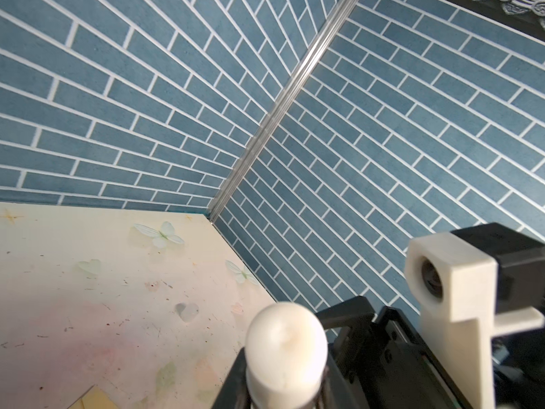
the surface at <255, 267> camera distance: 77.2 cm
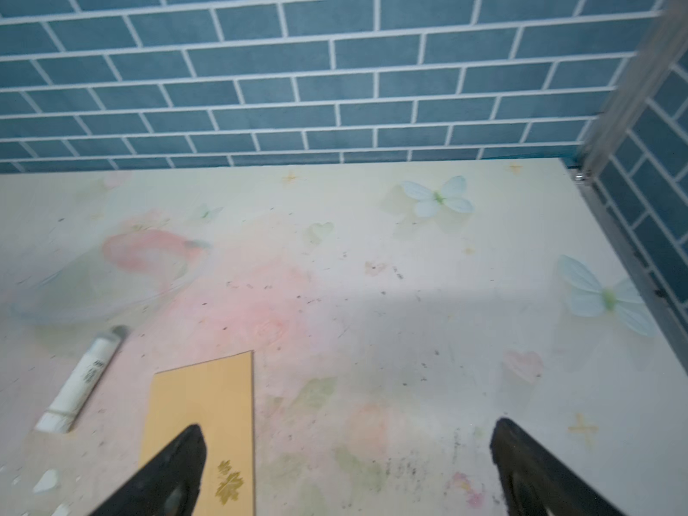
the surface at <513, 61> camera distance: 41.9 cm
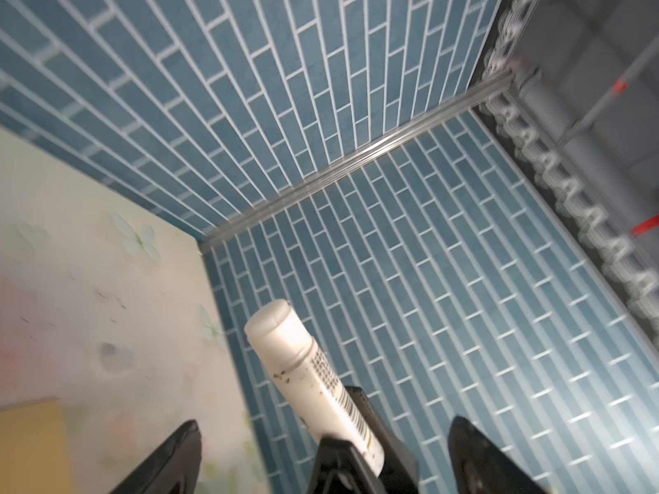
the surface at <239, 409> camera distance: 56.4 cm
